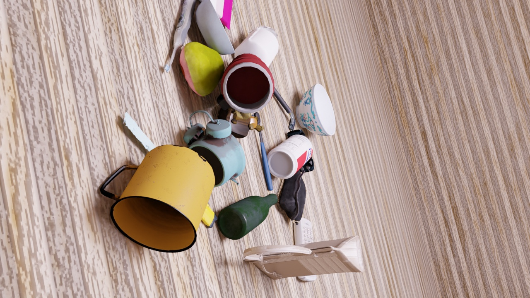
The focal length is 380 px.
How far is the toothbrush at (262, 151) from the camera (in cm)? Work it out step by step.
Edge pixels: (255, 112), (270, 191)
Real span across the line of sight ≈ 16.7 cm
Apparent span = sqrt((270 - 255)^2 + (191 - 112)^2) = 80 px
Distance from the camera = focal length * real span / apparent span = 380 * 16.7 / 80 = 79.3 cm
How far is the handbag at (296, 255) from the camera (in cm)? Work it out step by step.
Edge pixels: (244, 259), (361, 249)
Real span across the line of sight ≈ 19.6 cm
Apparent span = sqrt((361 - 244)^2 + (259 - 249)^2) = 117 px
Distance from the camera = focal length * real span / apparent span = 380 * 19.6 / 117 = 63.7 cm
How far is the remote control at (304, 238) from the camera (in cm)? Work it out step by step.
Edge pixels: (302, 217), (306, 281)
Real span across the line of sight ≈ 14.2 cm
Apparent span = sqrt((306 - 302)^2 + (281 - 217)^2) = 64 px
Distance from the camera = focal length * real span / apparent span = 380 * 14.2 / 64 = 84.3 cm
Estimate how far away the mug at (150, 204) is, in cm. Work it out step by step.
Edge pixels: (99, 191), (212, 191)
Real span across the line of sight ≈ 13.8 cm
Apparent span = 212 - 99 = 113 px
Distance from the camera = focal length * real span / apparent span = 380 * 13.8 / 113 = 46.4 cm
